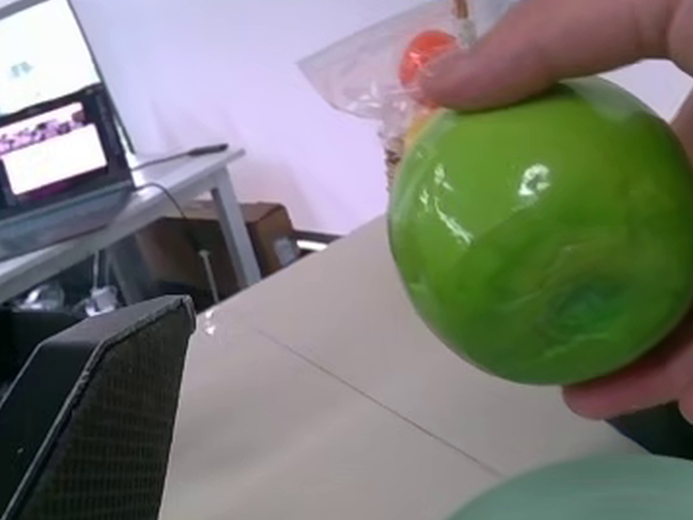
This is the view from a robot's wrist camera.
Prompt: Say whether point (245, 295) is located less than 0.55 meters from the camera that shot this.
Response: no

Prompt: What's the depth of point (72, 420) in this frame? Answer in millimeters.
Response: 67 millimeters

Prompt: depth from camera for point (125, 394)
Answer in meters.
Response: 0.078 meters

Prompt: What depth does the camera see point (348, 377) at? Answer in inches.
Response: 23.1 inches

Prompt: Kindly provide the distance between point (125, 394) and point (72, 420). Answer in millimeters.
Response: 11 millimeters

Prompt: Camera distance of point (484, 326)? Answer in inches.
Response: 6.5 inches

